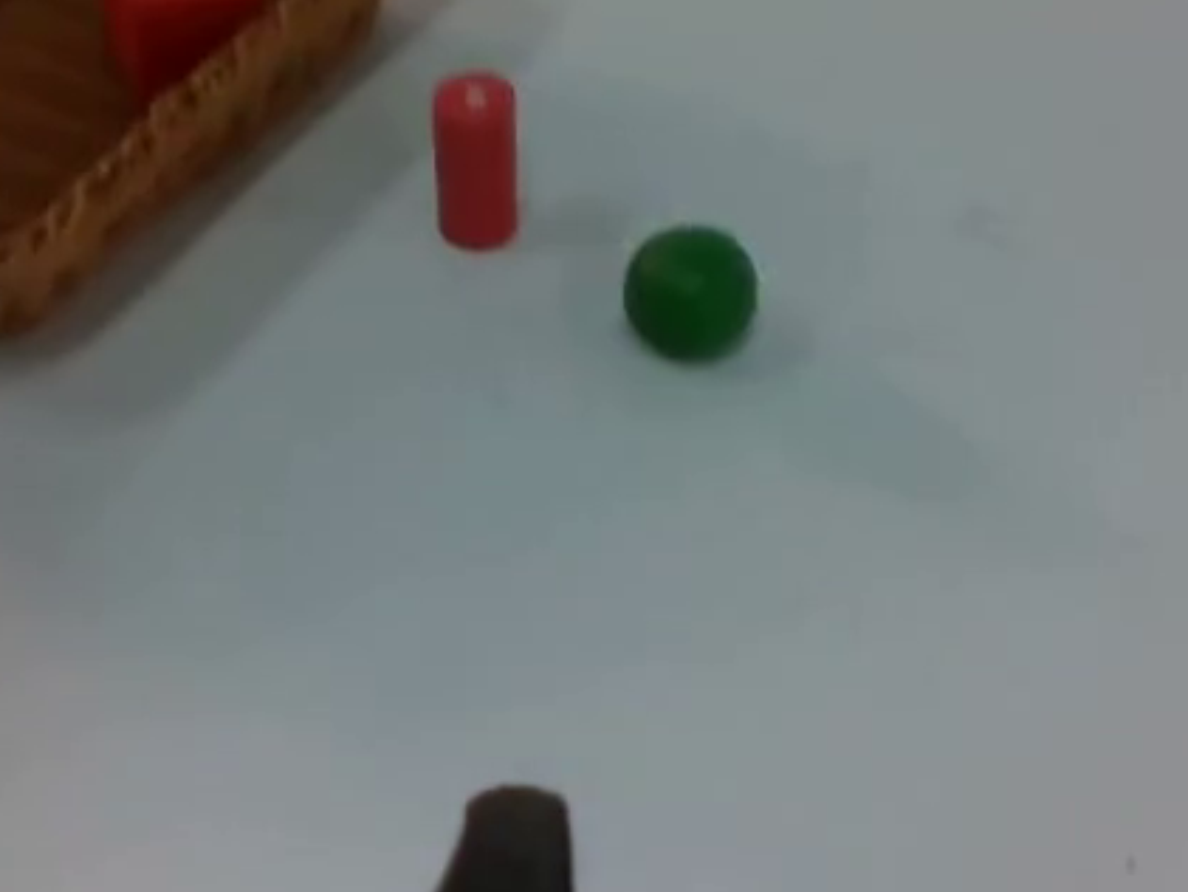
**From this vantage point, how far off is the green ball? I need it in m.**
0.559 m or so.

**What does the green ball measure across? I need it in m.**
Around 0.044 m, I'd say.

